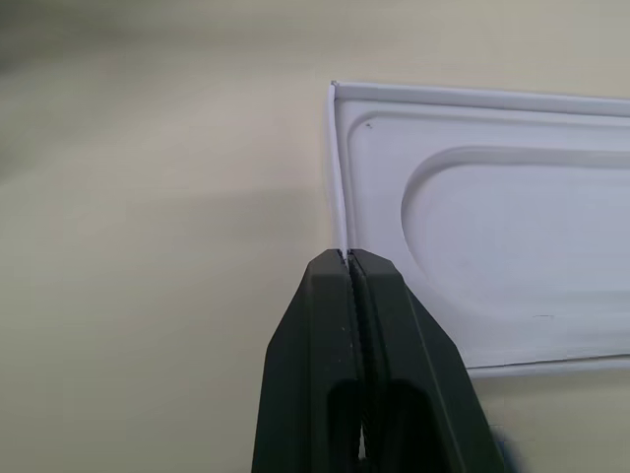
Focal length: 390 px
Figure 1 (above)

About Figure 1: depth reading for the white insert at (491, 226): 11.6 cm
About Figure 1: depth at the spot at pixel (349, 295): 7.3 cm
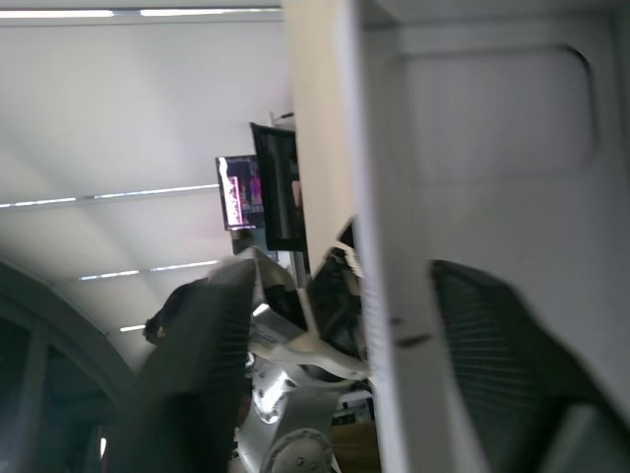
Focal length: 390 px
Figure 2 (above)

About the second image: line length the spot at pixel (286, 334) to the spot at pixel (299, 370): 6.2 cm
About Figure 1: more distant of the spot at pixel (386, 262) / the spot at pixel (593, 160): the spot at pixel (593, 160)
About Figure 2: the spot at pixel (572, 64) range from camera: 11.5 cm
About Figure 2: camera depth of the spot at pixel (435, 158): 11.2 cm
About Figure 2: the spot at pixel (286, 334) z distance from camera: 20.2 cm
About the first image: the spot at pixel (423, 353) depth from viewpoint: 6.2 cm
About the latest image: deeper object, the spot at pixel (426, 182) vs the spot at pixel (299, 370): the spot at pixel (299, 370)
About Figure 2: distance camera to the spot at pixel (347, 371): 23.1 cm
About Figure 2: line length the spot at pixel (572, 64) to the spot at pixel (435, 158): 5.2 cm
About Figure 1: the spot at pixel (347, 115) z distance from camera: 11.9 cm
